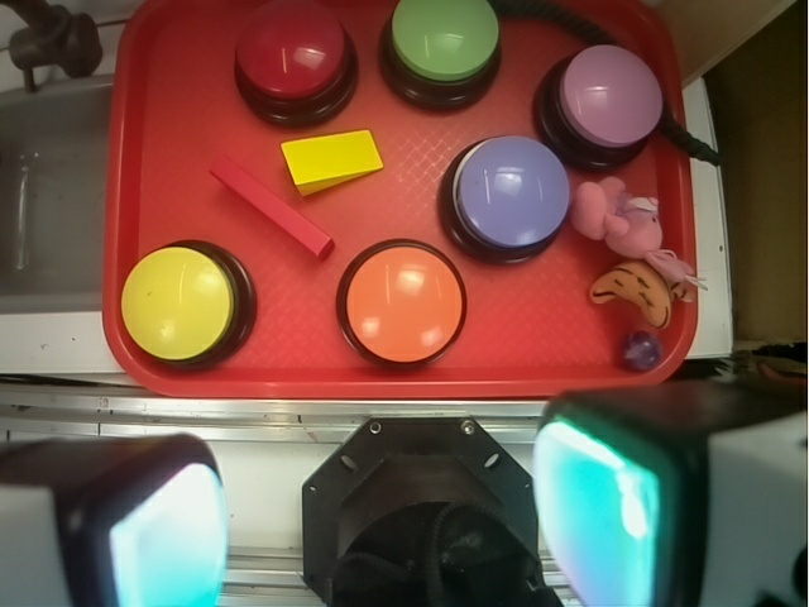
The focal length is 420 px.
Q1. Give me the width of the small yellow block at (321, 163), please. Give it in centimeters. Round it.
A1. The small yellow block at (321, 163): about 3 centimeters.

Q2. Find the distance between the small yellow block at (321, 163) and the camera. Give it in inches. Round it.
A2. I'd say 11 inches.

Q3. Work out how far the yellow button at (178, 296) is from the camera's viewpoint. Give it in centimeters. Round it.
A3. 25 centimeters from the camera.

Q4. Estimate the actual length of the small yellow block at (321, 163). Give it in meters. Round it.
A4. 0.06 meters.

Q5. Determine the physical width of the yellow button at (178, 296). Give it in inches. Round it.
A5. I'd put it at 3 inches.

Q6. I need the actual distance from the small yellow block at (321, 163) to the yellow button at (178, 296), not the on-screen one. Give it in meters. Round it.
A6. approx 0.12 meters

